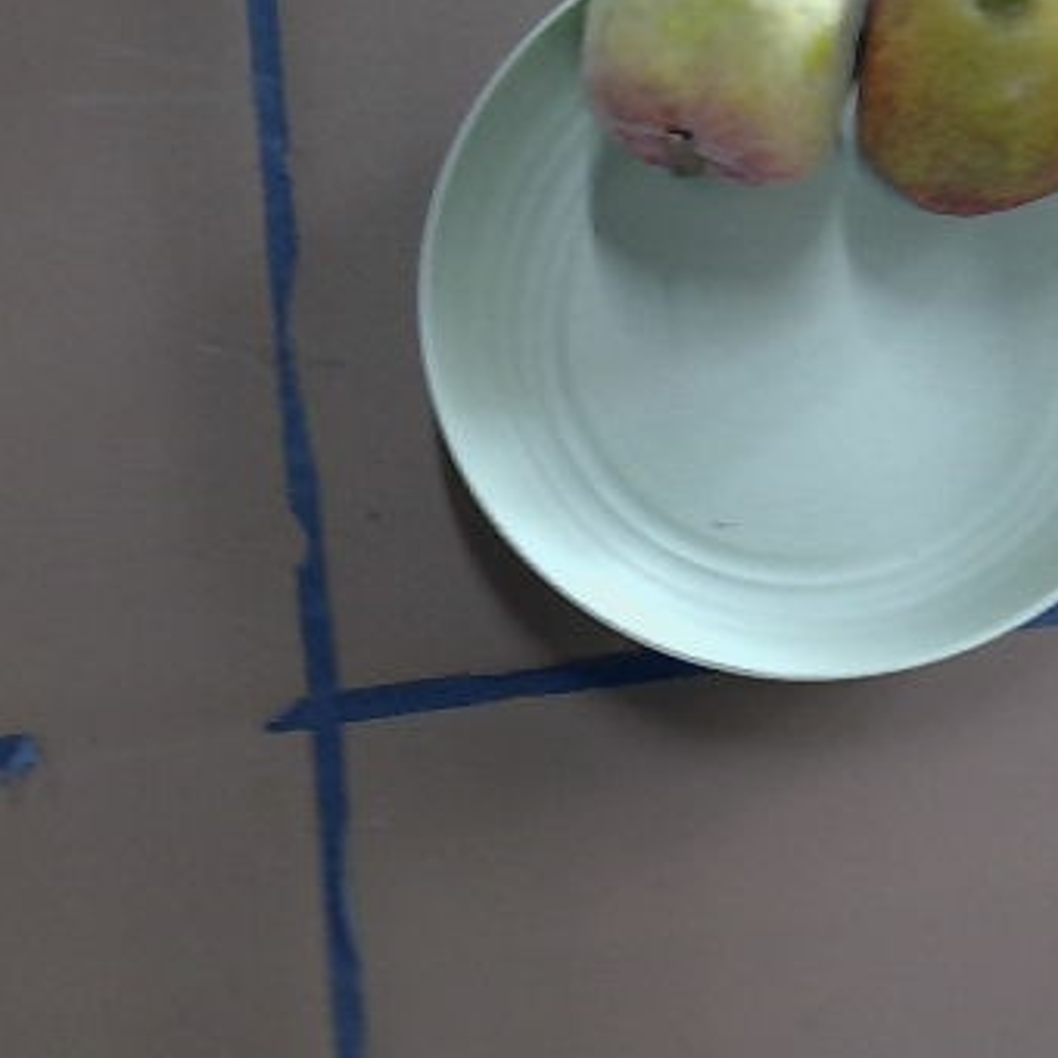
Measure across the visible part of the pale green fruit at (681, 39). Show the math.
True size ≈ 7.1 cm
Edges: (585, 27), (850, 61)
Apparent size = sqrt((850 - 585)^2 + (61 - 27)^2) = 267 px
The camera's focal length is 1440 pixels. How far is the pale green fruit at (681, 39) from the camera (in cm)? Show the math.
Distance = focal length * true size / apparent size = 1440 * 7.1 / 267 = 38.3 cm
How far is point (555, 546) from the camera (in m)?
0.41
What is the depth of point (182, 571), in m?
0.45
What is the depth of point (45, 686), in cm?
44.4
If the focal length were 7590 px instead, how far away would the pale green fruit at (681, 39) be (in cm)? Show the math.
Distance = focal length * true size / apparent size = 7590 * 7.1 / 267 = 201.8 cm
